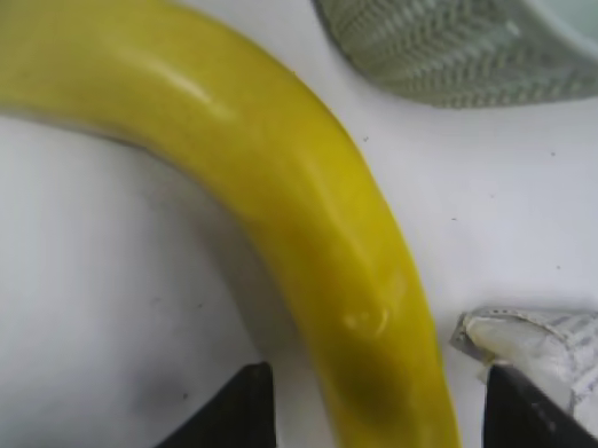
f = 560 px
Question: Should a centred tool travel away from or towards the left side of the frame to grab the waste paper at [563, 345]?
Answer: away from

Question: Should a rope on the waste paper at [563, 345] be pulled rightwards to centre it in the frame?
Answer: no

